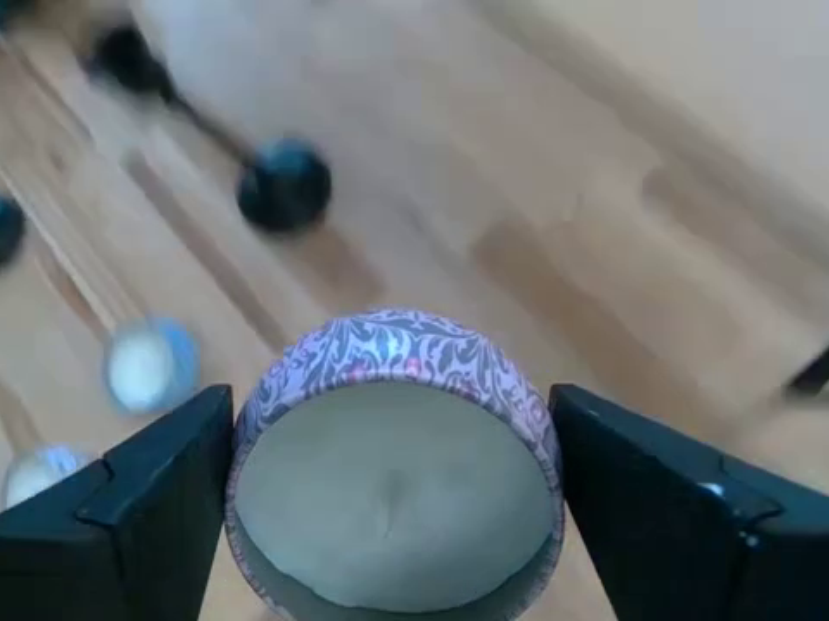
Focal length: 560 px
The TCP must translate sideways to align with the patterned tealight cup seen at (398, 509), by 2mm to the left.
The range from the camera to the patterned tealight cup seen at (398, 509) is 98mm.
